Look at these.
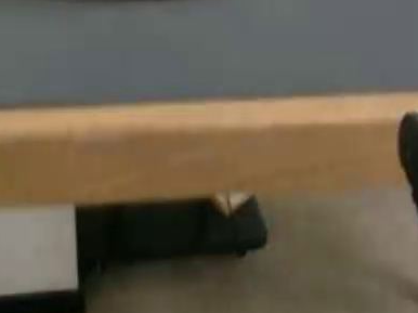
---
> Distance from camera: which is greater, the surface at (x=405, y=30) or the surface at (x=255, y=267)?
the surface at (x=255, y=267)
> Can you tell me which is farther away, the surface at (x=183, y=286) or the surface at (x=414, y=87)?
the surface at (x=183, y=286)
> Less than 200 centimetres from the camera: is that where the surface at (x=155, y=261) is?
yes
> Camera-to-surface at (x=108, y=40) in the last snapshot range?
21 centimetres
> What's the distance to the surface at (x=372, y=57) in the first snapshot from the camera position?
22 centimetres
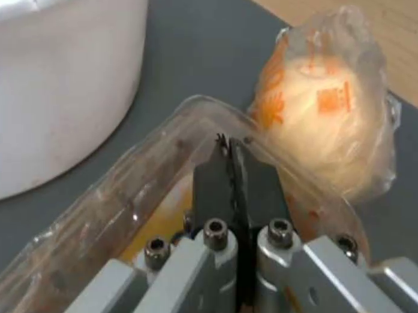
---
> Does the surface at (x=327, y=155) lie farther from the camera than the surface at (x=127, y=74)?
no
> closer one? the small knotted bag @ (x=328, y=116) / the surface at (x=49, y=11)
the surface at (x=49, y=11)
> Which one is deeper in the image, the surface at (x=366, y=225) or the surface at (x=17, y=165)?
the surface at (x=366, y=225)
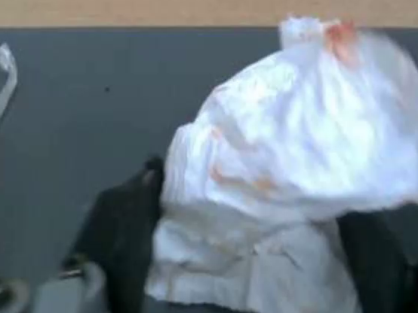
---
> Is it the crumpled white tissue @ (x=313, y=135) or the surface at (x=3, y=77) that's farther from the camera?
the surface at (x=3, y=77)
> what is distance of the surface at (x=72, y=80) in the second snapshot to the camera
14 centimetres
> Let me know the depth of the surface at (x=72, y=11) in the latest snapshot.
21 centimetres
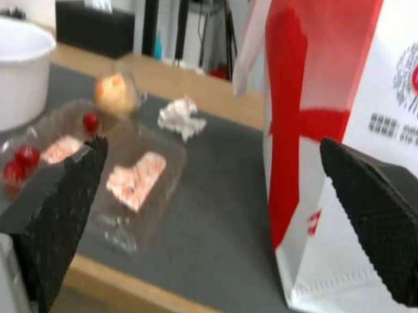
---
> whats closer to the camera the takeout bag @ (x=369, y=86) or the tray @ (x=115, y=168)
the takeout bag
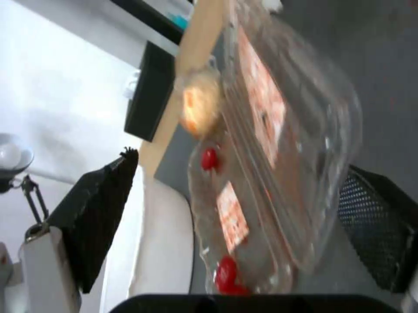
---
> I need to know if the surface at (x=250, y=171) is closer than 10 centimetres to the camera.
no
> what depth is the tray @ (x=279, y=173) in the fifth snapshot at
22 centimetres
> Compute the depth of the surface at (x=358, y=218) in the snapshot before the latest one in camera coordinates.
10 centimetres
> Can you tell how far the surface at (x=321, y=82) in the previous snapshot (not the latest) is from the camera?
23 centimetres
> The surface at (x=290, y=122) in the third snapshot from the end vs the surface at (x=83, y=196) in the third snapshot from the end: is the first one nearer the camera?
yes
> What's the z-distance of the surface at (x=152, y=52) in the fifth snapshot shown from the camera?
66 centimetres
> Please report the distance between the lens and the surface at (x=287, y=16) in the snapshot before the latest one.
25 centimetres
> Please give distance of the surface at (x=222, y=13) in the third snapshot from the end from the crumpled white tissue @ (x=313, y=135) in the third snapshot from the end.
13 centimetres
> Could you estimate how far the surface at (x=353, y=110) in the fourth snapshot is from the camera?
22 centimetres
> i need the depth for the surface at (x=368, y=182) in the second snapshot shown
16 centimetres
